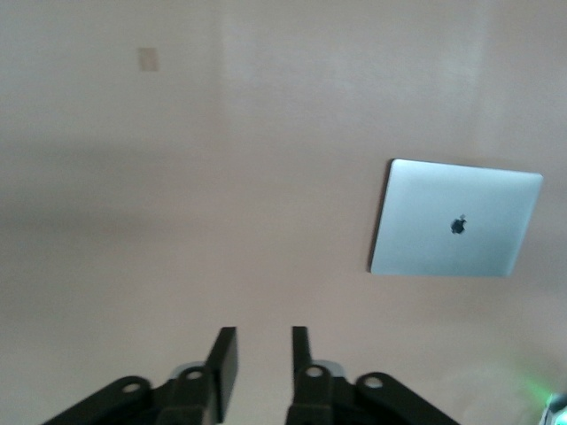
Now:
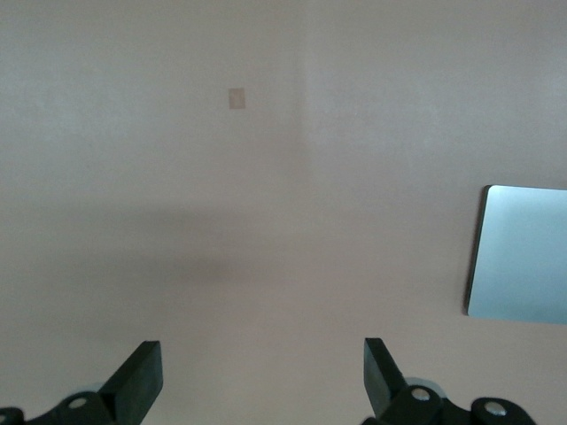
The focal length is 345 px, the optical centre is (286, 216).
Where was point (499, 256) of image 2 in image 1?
[398, 221]
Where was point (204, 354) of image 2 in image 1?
[126, 320]
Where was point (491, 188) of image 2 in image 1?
[394, 161]
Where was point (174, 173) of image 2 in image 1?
[81, 139]
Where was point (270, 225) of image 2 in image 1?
[189, 194]
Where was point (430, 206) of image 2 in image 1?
[341, 177]
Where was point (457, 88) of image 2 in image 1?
[370, 65]
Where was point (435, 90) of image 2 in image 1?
[350, 66]
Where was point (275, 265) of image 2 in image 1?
[196, 232]
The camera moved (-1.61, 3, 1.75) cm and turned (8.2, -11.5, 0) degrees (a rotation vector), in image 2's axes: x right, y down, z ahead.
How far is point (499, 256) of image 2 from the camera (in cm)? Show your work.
In image 1: (398, 221)
Lens distortion: small
Corrected for the turn = (398, 221) rotated by (-8.2, 11.5, 0) degrees = (483, 274)
Disparity in y = 274 - 256 = 18 px
Pixels from centre = 274 - 216 = 58 px
Depth = (focal length * move down - pixels from centre * move ahead) / disparity = (345 * 3 - 58 * 1.75) / 18 = (1035 - 101.5) / 18 = 933.5 / 18 = 51.9 cm
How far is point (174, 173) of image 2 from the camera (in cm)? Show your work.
In image 1: (81, 139)
Lens distortion: small
Corrected for the turn = (81, 139) rotated by (-8.2, 11.5, 0) degrees = (169, 194)
Disparity in y = 194 - 173 = 21 px
Pixels from centre = 194 - 216 = -22 px
Depth = (focal length * move down - pixels from centre * move ahead) / disparity = (345 * 3 - (-22) * 1.75) / 21 = (1035 - (-38.5)) / 21 = 1073.5 / 21 = 51.1 cm
